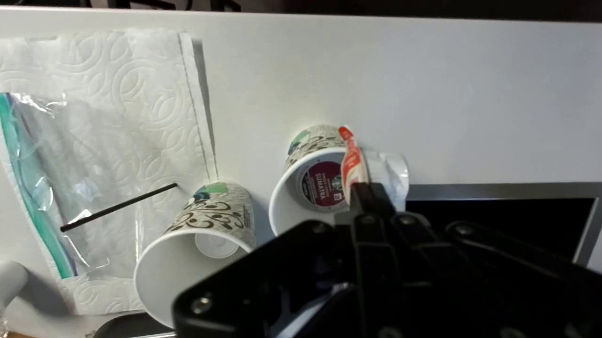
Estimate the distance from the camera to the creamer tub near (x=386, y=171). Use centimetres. 17.4 cm
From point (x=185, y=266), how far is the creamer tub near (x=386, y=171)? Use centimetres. 19.0 cm
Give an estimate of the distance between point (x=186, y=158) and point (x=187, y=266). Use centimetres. 9.8 cm
